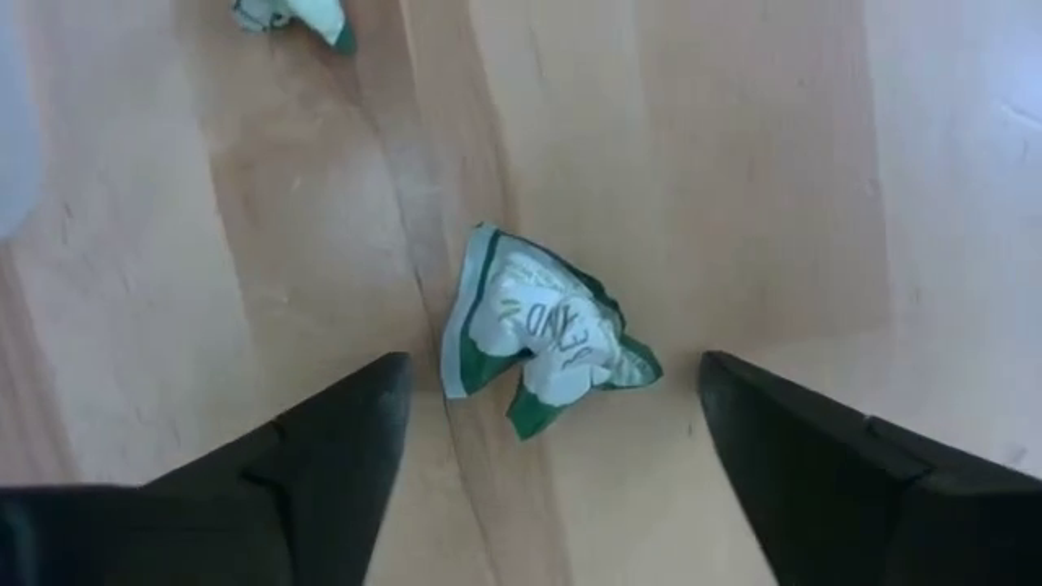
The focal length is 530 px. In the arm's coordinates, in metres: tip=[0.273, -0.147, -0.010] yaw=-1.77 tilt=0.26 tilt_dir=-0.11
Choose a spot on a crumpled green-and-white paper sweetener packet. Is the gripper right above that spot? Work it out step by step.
Crumpled green-and-white paper sweetener packet: pixel (542, 331)
Where the gripper would land: (570, 383)
Error right in the image ~ -0.006 m
Error up in the image ~ 0.012 m
Image right, in the arm's axes = (cos(yaw), sin(yaw)) = (cos(-1.77), sin(-1.77)) = (-0.198, -0.980)
Image up, in the arm's axes = (-sin(yaw), cos(yaw)) = (0.980, -0.198)
Move = error right * image right + error up * image up = -0.006 * (-0.198, -0.980) + 0.012 * (0.980, -0.198) = (0.013, 0.004) m
Target = tip + move = (0.273, -0.147) + (0.013, 0.004) = (0.286, -0.143) m
Length of the move = sqrt(0.013**2 + 0.004**2) = 0.014 m
Lined up (within 0.02 m)? 0.014 < 0.02, so yes
